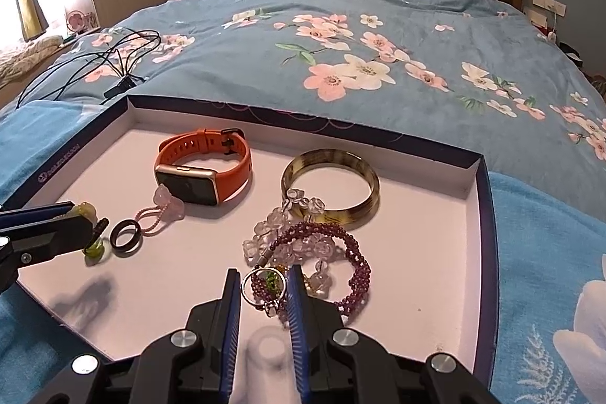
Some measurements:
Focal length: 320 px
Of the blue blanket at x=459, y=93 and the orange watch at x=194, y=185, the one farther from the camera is the blue blanket.
